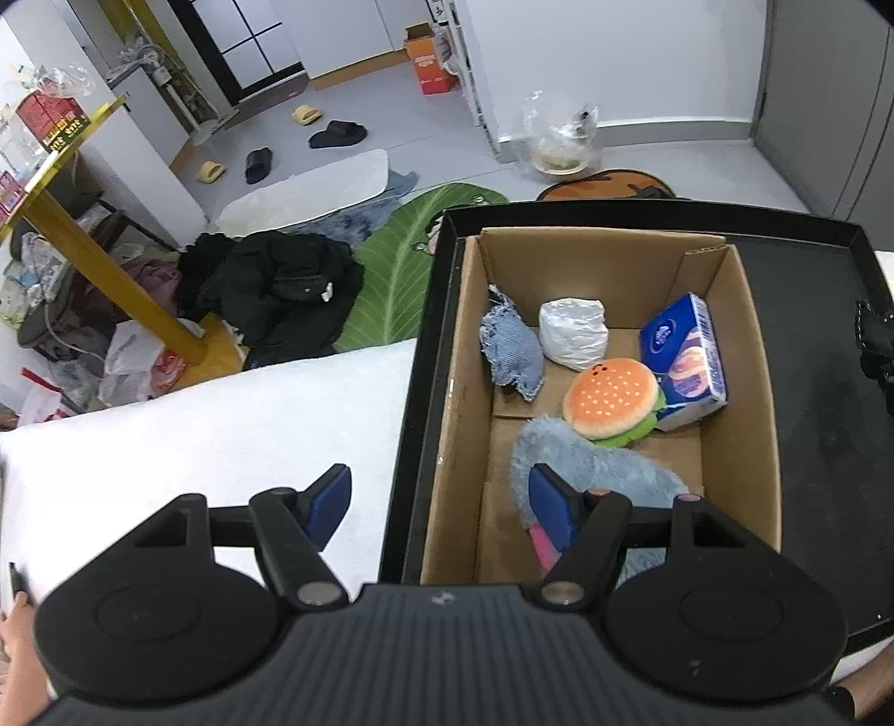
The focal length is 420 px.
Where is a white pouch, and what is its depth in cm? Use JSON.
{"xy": [572, 324], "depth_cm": 24.1}
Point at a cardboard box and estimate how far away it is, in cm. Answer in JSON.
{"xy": [426, 51], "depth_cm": 128.5}
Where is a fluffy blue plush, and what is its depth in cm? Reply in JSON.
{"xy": [547, 439], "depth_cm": 19.3}
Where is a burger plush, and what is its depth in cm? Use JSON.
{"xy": [613, 399], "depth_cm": 21.6}
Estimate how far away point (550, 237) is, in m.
0.218
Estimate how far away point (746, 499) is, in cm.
15.2
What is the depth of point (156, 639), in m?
0.040
